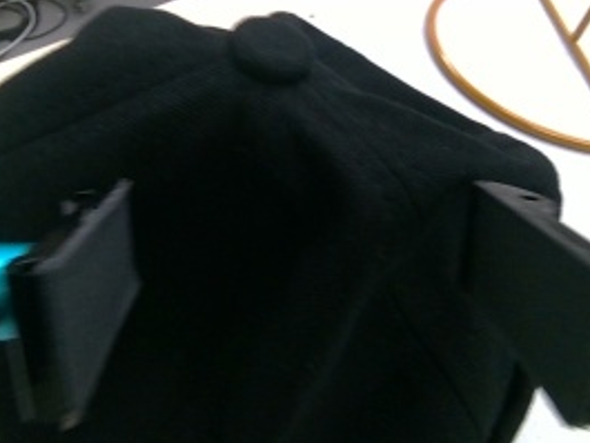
Q1. Image-space vertical direction needed to move the black cap seen at (308, 346) onto the top button: up or down?
A1. up

Q2. Does the top button have a width above 4 cm? (Y/N)
A2. N

